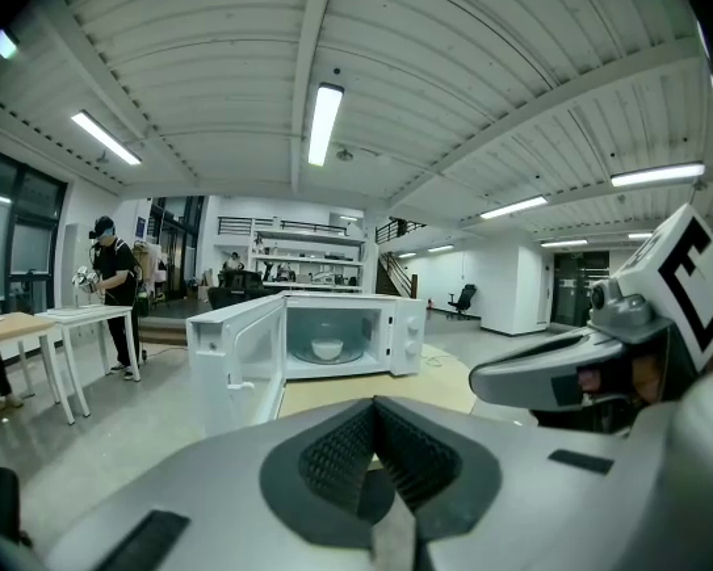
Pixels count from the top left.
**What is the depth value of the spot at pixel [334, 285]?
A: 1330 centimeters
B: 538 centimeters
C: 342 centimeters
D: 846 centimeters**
C: 342 centimeters

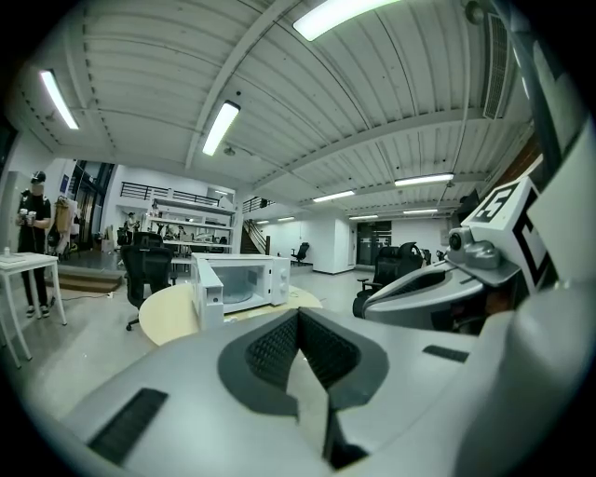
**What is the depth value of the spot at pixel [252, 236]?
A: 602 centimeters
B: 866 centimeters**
A: 602 centimeters

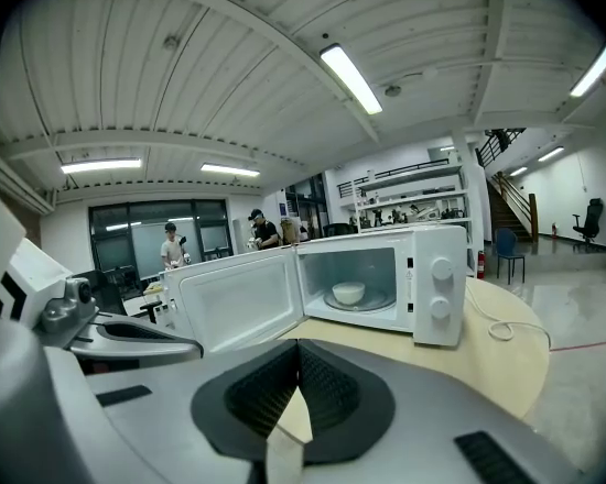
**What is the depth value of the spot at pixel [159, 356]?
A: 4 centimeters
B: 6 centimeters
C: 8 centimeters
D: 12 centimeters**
C: 8 centimeters

